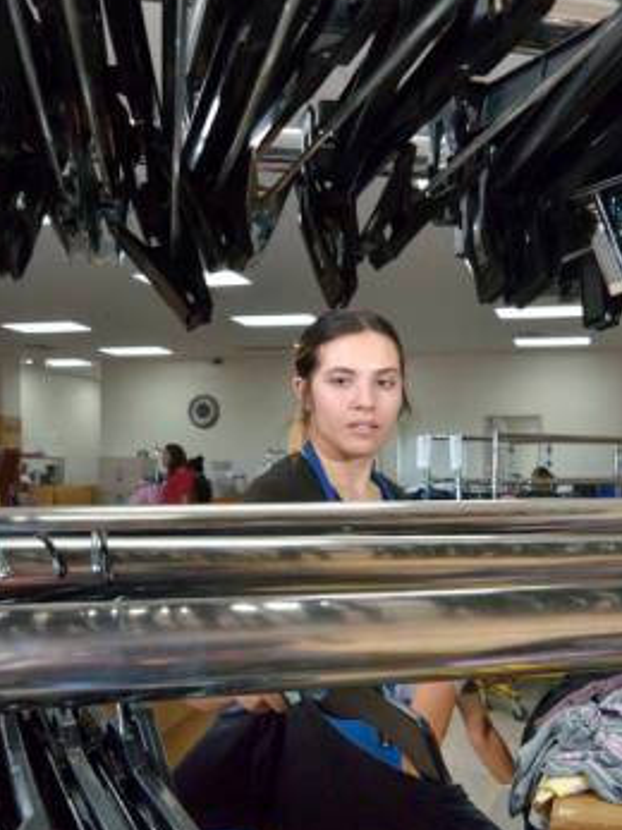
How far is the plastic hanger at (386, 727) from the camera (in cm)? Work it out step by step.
Edge pixels: (321, 693), (449, 778)
True span ≈ 12.7 cm
Apparent span = √((449 - 321)² + (778 - 693)²) = 154 px
Focal length ≈ 800 px
Distance from the camera = focal length × true span / apparent span = 800 × 12.7 / 154 = 66.0 cm
